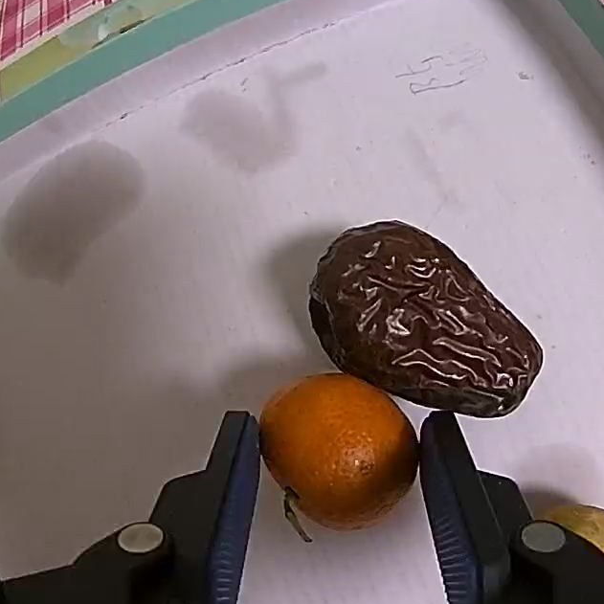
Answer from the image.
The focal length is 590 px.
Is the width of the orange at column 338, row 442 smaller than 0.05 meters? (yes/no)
yes
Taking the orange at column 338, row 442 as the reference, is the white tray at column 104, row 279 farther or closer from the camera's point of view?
farther
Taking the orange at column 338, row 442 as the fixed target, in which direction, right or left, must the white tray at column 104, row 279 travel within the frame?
right
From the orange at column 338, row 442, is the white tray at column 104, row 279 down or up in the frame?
up
